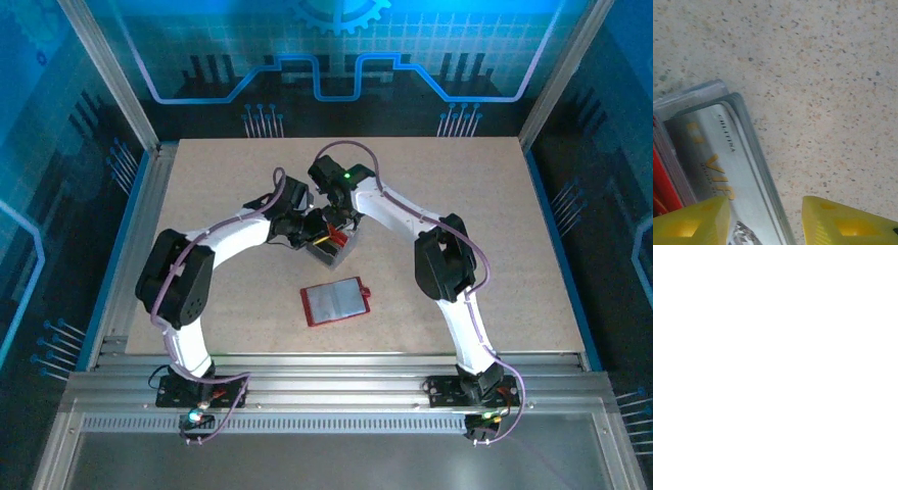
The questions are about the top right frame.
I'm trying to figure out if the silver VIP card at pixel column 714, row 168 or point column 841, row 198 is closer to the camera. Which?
Going with the silver VIP card at pixel column 714, row 168.
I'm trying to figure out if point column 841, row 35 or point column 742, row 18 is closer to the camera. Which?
Going with point column 742, row 18.
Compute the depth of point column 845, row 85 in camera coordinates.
That's 18.3 cm.
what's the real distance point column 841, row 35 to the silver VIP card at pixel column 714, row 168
Roughly 14.3 cm.
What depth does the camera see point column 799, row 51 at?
Point column 799, row 51 sits about 16.8 cm away.
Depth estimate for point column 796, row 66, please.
I'd say 16.9 cm.
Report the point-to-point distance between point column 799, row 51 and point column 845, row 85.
It's about 4.8 cm.
